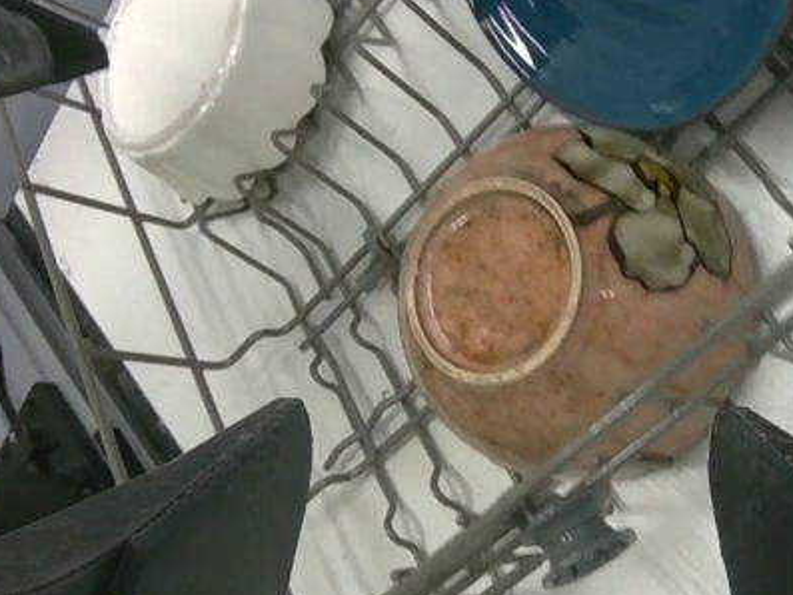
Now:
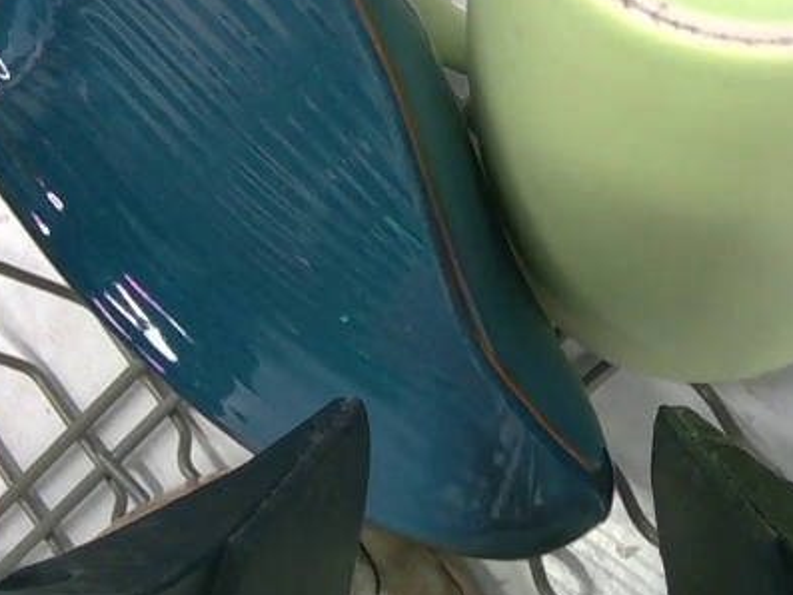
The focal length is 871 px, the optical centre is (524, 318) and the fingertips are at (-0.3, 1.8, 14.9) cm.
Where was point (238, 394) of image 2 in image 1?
[562, 49]
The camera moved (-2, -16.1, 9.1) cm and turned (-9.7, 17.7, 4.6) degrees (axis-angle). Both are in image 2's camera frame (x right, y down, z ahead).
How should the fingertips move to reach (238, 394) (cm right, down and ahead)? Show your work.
In image 1: (562, 49)
Lens distortion: small
Corrected for the turn = (562, 49) rotated by (9.7, -17.7, -4.6) degrees = (248, -130)
Disparity in y = -130 - 394 = -524 px
Pixels from centre = -130 - 318 = -448 px
Depth = (focal length * move down - pixels from centre * move ahead) / disparity = (871 * (-16.1) - (-448) * 9.1) / (-524) = (-14023.1 - (-4076.8)) / (-524) = -9946.3 / (-524) = 19.0 cm
Right of the camera = (x - centre x) * depth / focal length = (238 - 524) * 19.0 / 871 = -6.2 cm
Down from the camera = (y - centre y) * depth / focal length = (394 - 318) * 19.0 / 871 = 1.7 cm
Offset = (right, down, depth) - fingertips = (-6.2, 1.7, 19.0) - (-0.3, 1.8, 14.9) = (-5.9, -0.1, 4.1) cm
Would the fingertips close on that exact spot? no
